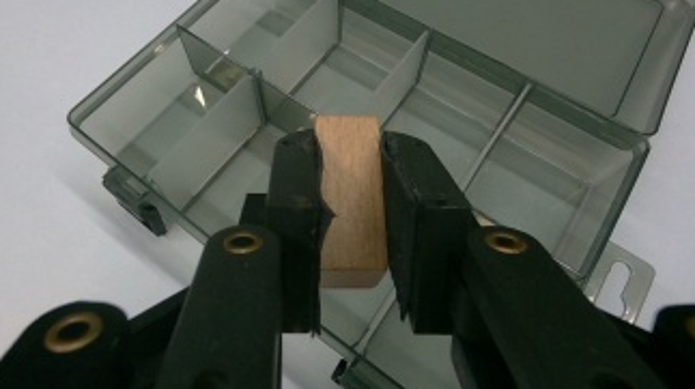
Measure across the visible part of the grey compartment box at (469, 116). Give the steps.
Real size ≈ 20.0 cm
Opposite edges: (184, 13), (635, 176)
Size in the image = √((635 − 184)² + (176 − 13)²) = 480 px
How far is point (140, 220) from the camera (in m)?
0.191
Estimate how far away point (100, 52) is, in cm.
26.1
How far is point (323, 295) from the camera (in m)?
0.192
